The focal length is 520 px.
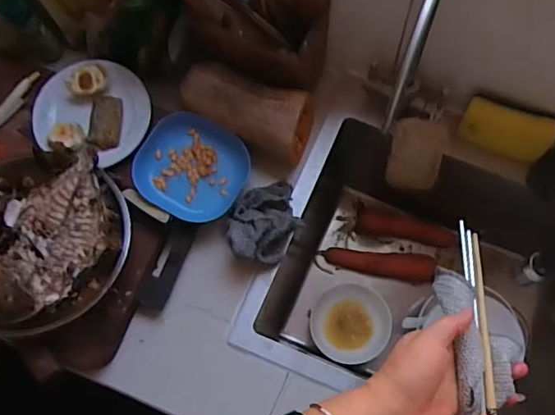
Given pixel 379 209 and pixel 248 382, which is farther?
pixel 379 209

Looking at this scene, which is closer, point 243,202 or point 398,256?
point 243,202

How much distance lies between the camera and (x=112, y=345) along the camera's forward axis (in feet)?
2.104

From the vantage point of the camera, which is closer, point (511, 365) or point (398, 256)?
point (511, 365)

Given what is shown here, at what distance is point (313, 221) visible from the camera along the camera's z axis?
2.820ft

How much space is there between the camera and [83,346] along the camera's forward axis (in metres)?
0.615

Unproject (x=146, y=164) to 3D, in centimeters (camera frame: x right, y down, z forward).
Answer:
(-16.6, -5.1, 67.9)

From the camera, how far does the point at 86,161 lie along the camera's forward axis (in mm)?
661

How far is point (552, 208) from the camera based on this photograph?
70.4 centimetres

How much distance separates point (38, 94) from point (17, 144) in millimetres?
73

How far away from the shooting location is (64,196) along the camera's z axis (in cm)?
65.2

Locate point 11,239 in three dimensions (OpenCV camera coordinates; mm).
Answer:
(-320, 43, 637)

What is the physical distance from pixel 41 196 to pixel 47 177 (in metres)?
0.024

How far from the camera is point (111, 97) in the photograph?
703 mm

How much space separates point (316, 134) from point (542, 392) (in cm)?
62.0

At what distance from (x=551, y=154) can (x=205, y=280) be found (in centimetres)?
47.1

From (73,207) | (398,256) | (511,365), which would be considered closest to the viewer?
(511,365)

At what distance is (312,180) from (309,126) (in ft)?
0.243

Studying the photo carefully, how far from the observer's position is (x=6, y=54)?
2.401ft

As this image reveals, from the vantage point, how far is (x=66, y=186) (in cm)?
65.4

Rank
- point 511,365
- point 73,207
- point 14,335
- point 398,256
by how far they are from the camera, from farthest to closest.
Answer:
point 398,256
point 73,207
point 14,335
point 511,365

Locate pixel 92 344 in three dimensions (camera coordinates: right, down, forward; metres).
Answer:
(-0.223, 0.168, 0.622)

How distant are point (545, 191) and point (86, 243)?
23.45 inches
